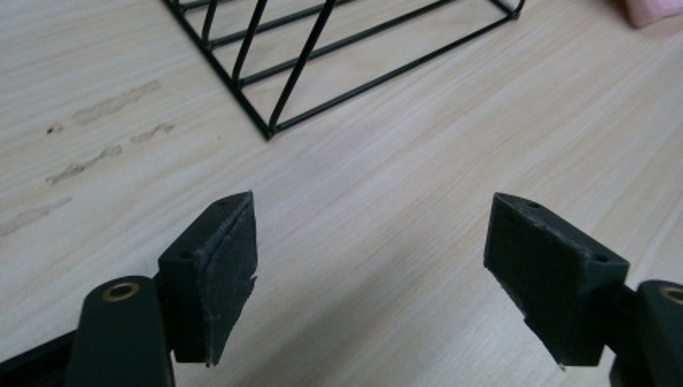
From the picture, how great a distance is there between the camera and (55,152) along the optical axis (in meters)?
0.145

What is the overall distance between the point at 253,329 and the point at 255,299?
0.035 feet

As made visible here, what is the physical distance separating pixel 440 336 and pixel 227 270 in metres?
0.093

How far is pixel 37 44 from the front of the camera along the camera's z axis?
0.169 meters

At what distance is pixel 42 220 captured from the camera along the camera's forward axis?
0.132m

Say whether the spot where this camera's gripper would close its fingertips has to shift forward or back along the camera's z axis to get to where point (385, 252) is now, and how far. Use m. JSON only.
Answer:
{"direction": "forward", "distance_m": 0.032}

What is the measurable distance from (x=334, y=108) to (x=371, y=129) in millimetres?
22

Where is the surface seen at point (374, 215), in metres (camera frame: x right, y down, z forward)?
(0.014, 0.009, 0.152)

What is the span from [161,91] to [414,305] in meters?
0.150

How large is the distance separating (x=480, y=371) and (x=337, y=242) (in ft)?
0.236

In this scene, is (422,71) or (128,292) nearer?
(128,292)

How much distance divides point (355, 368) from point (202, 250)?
0.084 m

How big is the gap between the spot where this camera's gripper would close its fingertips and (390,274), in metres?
0.039

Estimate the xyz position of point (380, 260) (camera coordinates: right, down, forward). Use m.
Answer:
(0.016, 0.027, 0.143)

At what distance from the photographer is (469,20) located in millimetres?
226

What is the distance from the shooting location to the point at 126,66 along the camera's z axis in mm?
170

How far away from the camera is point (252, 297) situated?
0.130 m

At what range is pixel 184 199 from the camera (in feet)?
0.471

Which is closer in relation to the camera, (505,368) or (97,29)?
(505,368)

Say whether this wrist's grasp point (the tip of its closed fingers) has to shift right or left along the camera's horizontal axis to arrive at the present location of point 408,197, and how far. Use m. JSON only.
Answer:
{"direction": "right", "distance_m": 0.021}

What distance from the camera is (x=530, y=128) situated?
0.189 metres

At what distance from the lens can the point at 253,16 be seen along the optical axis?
184mm

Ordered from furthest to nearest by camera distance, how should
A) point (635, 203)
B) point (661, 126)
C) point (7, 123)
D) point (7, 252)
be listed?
point (661, 126) → point (635, 203) → point (7, 123) → point (7, 252)

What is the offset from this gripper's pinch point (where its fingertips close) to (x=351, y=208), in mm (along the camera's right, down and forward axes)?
(-5, -1, 39)

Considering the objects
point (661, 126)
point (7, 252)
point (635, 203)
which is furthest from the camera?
point (661, 126)

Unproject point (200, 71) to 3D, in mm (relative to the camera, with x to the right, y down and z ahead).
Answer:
(-71, -61, 175)

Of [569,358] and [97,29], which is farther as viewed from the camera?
[97,29]
